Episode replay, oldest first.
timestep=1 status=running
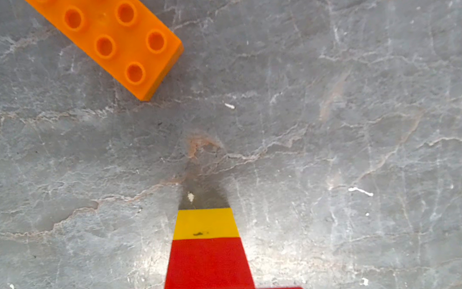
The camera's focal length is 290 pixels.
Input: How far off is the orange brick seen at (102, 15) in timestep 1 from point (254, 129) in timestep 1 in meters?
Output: 0.089 metres
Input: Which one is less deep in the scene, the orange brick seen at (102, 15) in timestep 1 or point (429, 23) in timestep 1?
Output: the orange brick seen at (102, 15) in timestep 1
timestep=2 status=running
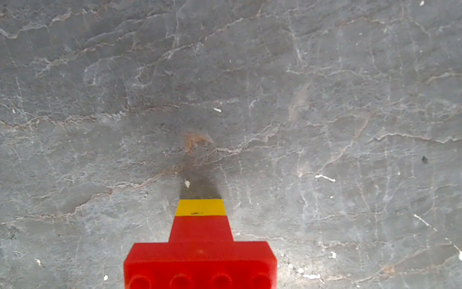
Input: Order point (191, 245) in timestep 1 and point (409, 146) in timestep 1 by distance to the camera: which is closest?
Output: point (191, 245) in timestep 1
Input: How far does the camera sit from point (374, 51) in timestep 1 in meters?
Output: 0.164 metres
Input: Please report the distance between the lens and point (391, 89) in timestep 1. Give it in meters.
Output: 0.168 metres
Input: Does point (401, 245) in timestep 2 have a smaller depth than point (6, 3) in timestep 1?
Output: no
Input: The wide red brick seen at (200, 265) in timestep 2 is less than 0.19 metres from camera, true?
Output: yes
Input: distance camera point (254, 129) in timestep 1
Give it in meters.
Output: 0.163 metres
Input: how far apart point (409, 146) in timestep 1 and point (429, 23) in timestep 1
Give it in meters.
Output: 0.060 metres
